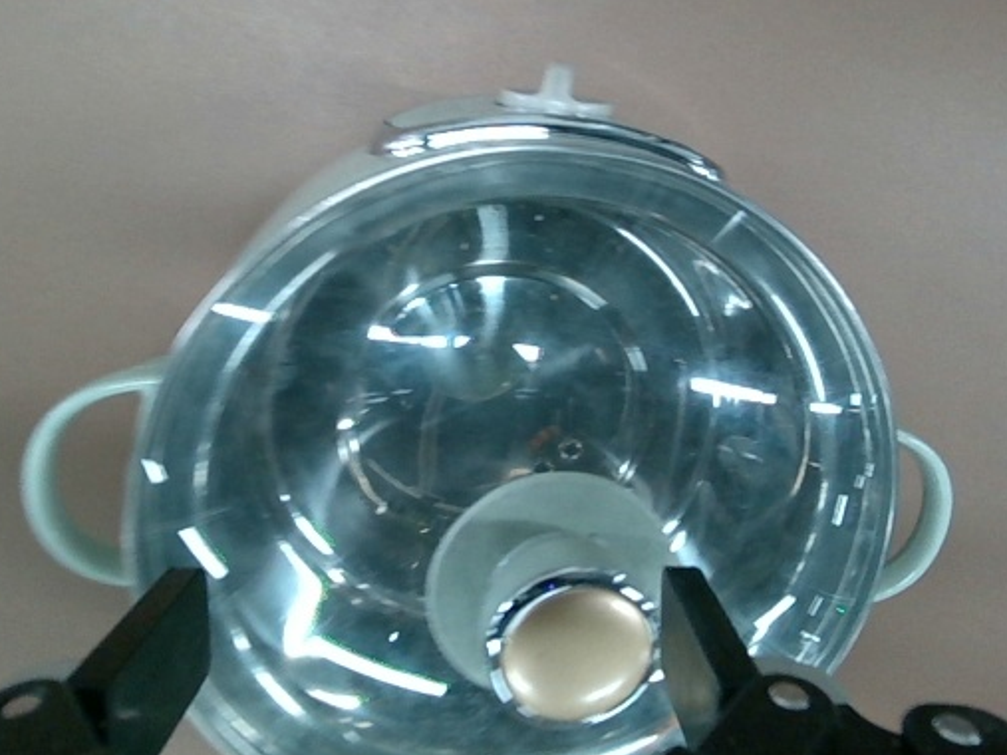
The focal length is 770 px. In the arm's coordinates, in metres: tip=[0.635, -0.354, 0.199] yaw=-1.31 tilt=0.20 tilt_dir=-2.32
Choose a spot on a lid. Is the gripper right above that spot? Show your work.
Lid: at (449, 338)
Where the gripper would land: (420, 390)
Gap right in the image: about 0.011 m
Gap up in the image: about 0.019 m
Image right, in the arm's axes = (cos(yaw), sin(yaw)) = (cos(-1.31), sin(-1.31)) = (0.258, -0.966)
Image up, in the arm's axes = (-sin(yaw), cos(yaw)) = (0.966, 0.258)
Move = gap right * image right + gap up * image up = 0.011 * (0.258, -0.966) + 0.019 * (0.966, 0.258) = (0.021, -0.006) m
Goal = tip + move = (0.635, -0.354) + (0.021, -0.006) = (0.656, -0.360) m
Length of the move = sqrt(0.021^2 + (-0.006)^2) = 0.022 m
Lined up (within 0.02 m)? 0.022 >= 0.02, so no
